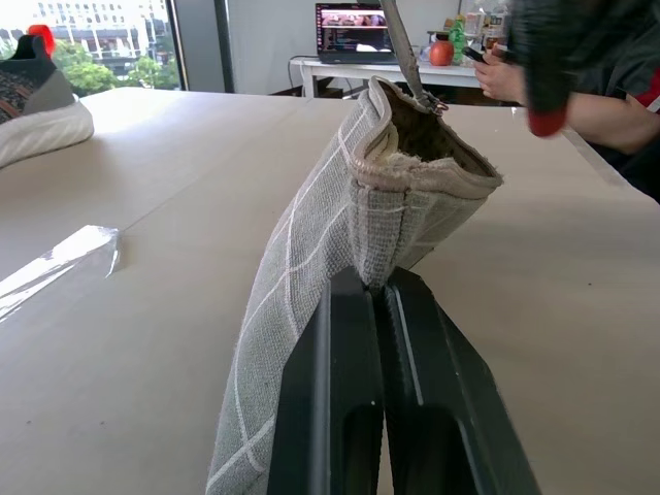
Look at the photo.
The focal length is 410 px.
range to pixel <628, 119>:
74.8 cm.
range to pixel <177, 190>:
34.2 cm.
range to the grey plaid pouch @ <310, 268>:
11.3 cm.
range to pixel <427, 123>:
11.8 cm.
